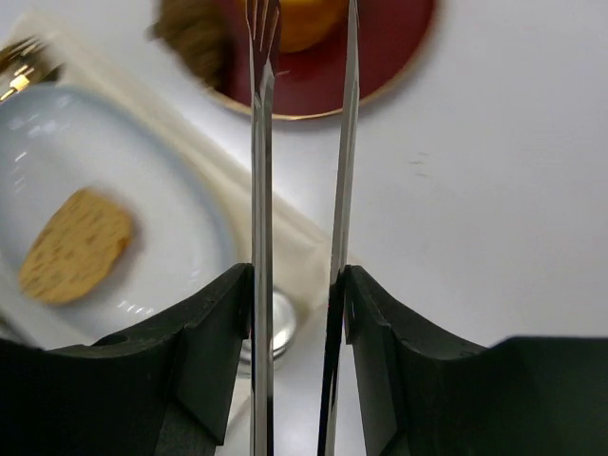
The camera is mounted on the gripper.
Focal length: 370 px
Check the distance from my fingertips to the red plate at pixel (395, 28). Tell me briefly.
About 34.9 cm straight-line.
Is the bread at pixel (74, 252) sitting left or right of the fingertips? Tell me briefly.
The bread at pixel (74, 252)? left.
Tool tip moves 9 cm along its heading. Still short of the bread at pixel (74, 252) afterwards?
yes
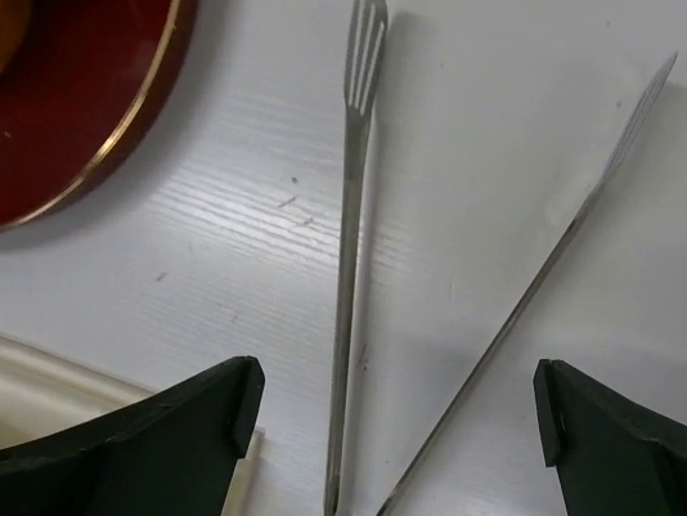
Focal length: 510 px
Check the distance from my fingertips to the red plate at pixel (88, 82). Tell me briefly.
About 24.1 cm straight-line.
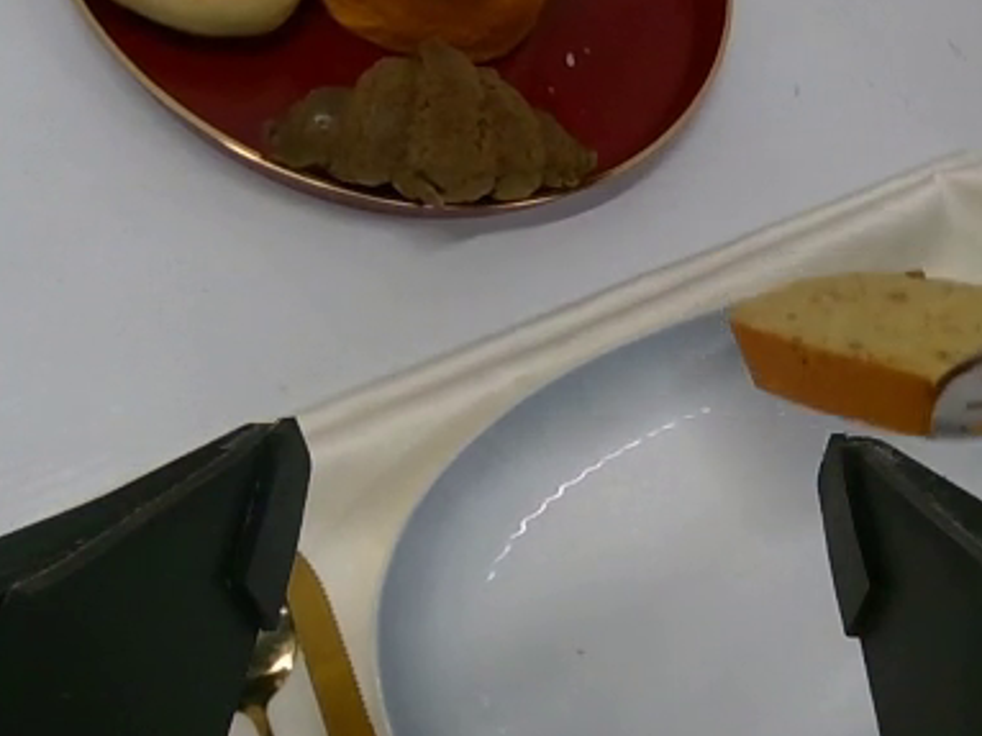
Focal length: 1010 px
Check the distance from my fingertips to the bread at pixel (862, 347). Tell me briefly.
About 17.2 cm straight-line.
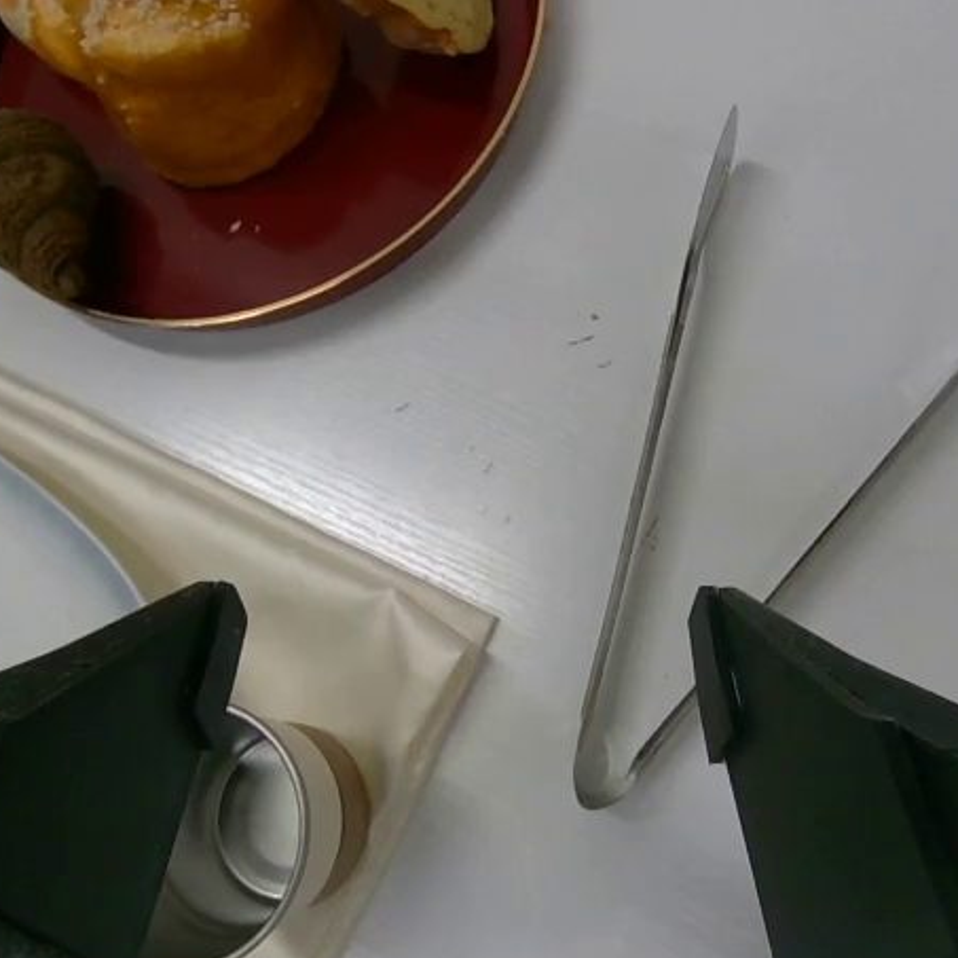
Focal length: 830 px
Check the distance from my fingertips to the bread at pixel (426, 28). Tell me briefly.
About 28.6 cm straight-line.
